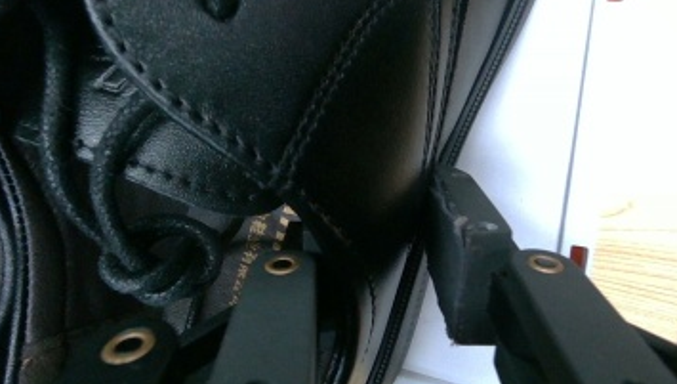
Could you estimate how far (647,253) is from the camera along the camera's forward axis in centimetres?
26.3

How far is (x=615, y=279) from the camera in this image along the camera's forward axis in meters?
0.273

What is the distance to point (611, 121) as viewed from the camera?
10.35 inches

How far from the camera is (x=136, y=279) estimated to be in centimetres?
9.3

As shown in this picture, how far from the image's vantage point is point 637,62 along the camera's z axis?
252mm

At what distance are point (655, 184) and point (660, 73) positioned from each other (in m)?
0.070

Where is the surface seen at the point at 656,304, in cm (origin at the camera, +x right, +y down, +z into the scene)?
(20.9, 7.4, 26.4)

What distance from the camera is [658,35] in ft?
0.807

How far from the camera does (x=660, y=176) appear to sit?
0.838ft

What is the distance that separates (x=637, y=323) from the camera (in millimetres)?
270

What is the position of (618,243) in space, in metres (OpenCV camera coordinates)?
(0.188, 0.035, 0.270)

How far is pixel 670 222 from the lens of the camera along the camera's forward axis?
0.256 metres

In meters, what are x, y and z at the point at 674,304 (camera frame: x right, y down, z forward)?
(0.218, 0.073, 0.260)
